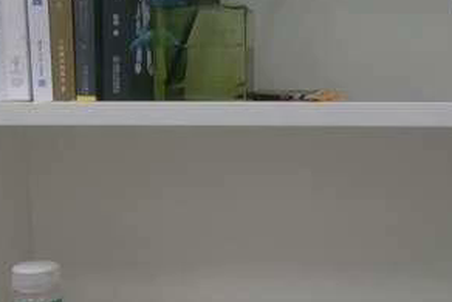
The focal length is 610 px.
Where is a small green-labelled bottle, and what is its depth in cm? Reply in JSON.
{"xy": [203, 39], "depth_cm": 57.3}
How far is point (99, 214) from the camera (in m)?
0.736
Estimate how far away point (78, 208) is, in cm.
73.6
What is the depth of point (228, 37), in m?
0.571
